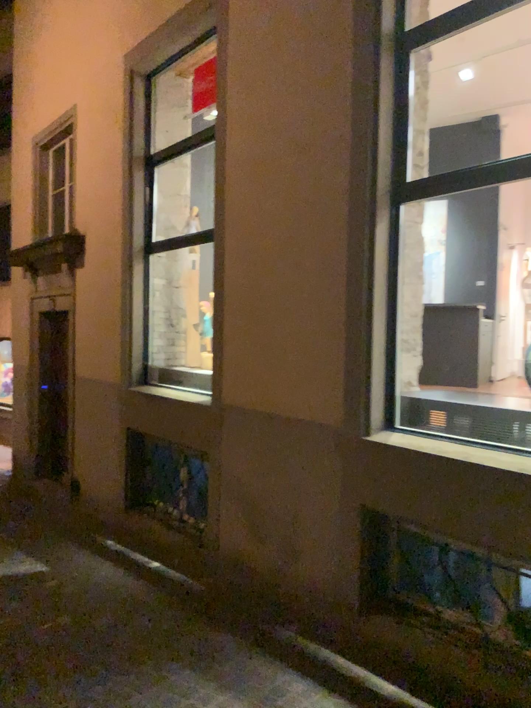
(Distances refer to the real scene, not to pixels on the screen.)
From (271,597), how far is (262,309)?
1.90m

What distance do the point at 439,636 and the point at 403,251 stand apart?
210 cm

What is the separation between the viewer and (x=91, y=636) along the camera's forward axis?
343 centimetres

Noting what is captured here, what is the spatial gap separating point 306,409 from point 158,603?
1.61 m

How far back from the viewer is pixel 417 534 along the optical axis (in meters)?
3.08

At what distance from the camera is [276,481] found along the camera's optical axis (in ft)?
12.9

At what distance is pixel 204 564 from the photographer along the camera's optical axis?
450 centimetres

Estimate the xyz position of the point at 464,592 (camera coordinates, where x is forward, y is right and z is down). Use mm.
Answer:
(3000, 1014, 1244)

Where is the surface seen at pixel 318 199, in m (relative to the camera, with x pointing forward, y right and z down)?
(3.62, 0.33, -0.90)

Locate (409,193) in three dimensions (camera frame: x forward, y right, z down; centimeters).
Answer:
(327, 80, -84)

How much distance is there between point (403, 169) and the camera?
3.35m

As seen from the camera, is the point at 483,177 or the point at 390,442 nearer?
the point at 483,177

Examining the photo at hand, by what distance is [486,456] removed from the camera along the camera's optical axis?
281 cm

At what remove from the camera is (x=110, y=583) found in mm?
4188

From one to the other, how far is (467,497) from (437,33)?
2.42 meters

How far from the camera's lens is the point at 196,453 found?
4.83 meters

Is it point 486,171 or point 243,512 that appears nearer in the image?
point 486,171

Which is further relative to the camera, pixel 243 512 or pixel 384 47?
pixel 243 512

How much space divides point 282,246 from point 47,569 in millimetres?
2975

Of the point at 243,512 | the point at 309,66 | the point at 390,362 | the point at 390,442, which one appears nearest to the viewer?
the point at 390,442

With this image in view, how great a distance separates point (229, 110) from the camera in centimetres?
437

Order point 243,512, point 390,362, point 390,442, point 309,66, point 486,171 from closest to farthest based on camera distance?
1. point 486,171
2. point 390,442
3. point 390,362
4. point 309,66
5. point 243,512

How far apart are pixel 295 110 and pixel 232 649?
3.22 metres
